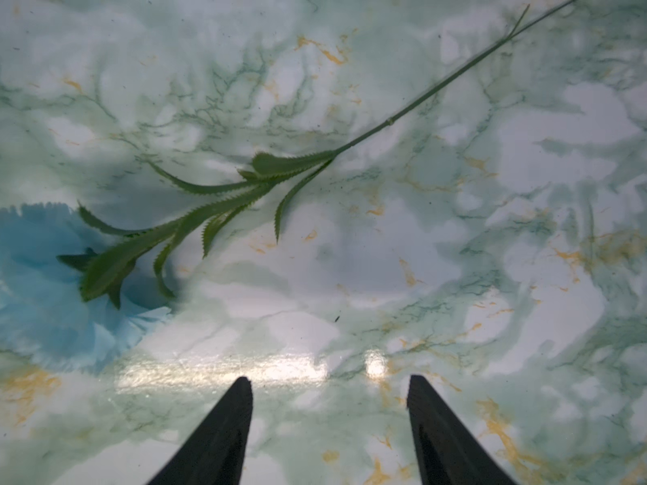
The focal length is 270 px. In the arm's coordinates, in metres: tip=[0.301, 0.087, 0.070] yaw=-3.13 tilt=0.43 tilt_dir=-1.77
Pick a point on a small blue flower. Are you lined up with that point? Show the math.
Small blue flower: pixel (31, 312)
Spot straight below the gripper: (313, 327)
Error right in the image ≈ -0.097 m
Error up in the image ≈ 0.027 m
Image right, in the arm's axes = (cos(yaw), sin(yaw)) = (cos(-3.13), sin(-3.13)) = (-1.000, -0.012)
Image up, in the arm's axes = (-sin(yaw), cos(yaw)) = (0.012, -1.000)
Move = error right × image right + error up × image up = -0.097 × (-1.000, -0.012) + 0.027 × (0.012, -1.000) = (0.097, -0.026) m
Target = tip + move = (0.301, 0.087) + (0.097, -0.026) = (0.398, 0.061) m
Distance to move = √(0.097² + (-0.026)²) = 0.100 m
Lined up (within 0.02 m)? 0.100 ≥ 0.02, so no
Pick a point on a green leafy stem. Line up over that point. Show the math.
Green leafy stem: pixel (106, 268)
Spot straight below the gripper: (313, 327)
Error right in the image ≈ -0.086 m
Error up in the image ≈ 0.037 m
Image right, in the arm's axes = (cos(yaw), sin(yaw)) = (cos(-3.13), sin(-3.13)) = (-1.000, -0.012)
Image up, in the arm's axes = (-sin(yaw), cos(yaw)) = (0.012, -1.000)
Move = error right × image right + error up × image up = -0.086 × (-1.000, -0.012) + 0.037 × (0.012, -1.000) = (0.086, -0.036) m
Target = tip + move = (0.301, 0.087) + (0.086, -0.036) = (0.387, 0.051) m
Distance to move = √(0.086² + (-0.036)²) = 0.093 m
Lined up already (within 0.02 m)? 0.093 ≥ 0.02, so no
